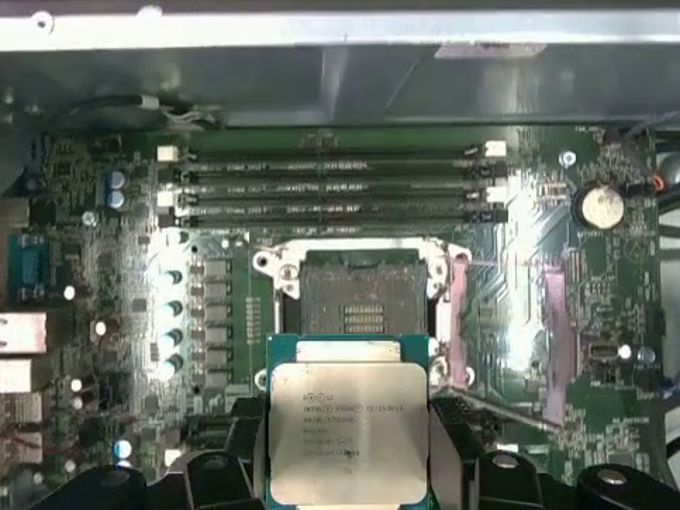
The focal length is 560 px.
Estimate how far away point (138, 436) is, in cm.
26.1
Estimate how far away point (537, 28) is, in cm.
11.8
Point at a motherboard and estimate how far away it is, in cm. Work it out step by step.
Position in the image: (171, 248)
Edge pixels: (7, 307), (657, 302)
Apparent size = sqrt((657 - 7)^2 + (307 - 302)^2) = 650 px
Physical size ≈ 30.2 cm
Distance = focal length * physical size / apparent size = 560 * 30.2 / 650 = 26.0 cm
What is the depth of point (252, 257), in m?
0.264
